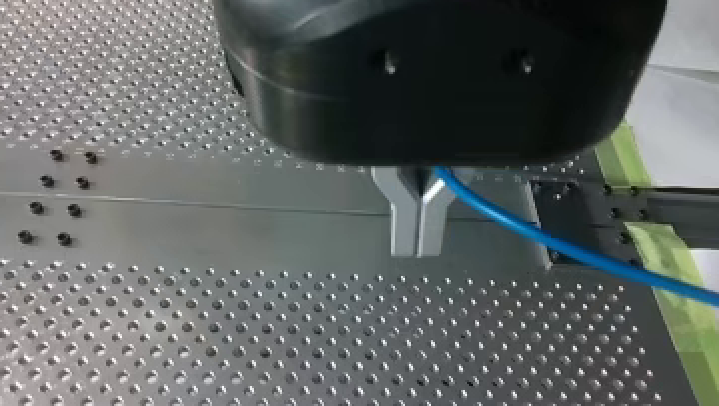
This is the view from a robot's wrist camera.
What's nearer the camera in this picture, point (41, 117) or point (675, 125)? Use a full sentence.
In the comparison between point (41, 117) and point (675, 125), the closer to the camera is point (41, 117).
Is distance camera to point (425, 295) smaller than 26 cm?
no
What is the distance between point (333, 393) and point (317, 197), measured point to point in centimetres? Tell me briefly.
Straight-line distance, point (333, 393) to point (317, 197): 18.6 cm.
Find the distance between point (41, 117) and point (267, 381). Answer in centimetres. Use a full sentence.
The segment joining point (41, 117) and point (267, 381) has a length of 34.3 cm.
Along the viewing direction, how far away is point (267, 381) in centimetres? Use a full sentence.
Seen from the camera, point (267, 381) lies at a depth of 45.2 cm.
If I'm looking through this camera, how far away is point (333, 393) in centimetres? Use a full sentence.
From the look of it, point (333, 393) is 45.5 cm from the camera.
